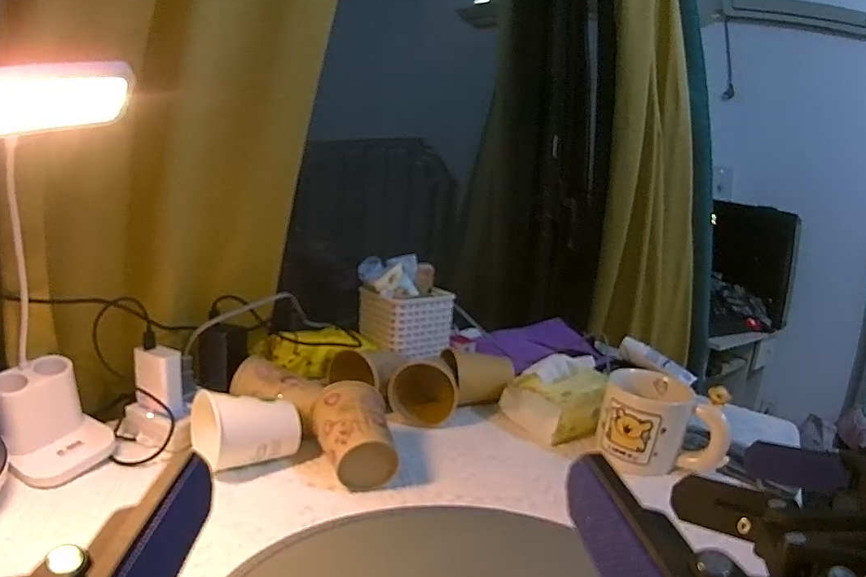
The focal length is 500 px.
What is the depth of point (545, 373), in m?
0.531
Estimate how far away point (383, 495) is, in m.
0.402
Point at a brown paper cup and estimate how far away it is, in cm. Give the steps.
Location: (354, 433)
Endpoints: (321, 444), (388, 426)
Apparent size = √((388 - 321)² + (444 - 426)²) = 69 px
True size ≈ 5.9 cm
Depth = focal length · true size / apparent size = 500 · 5.9 / 69 = 42.8 cm
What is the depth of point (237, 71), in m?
0.441
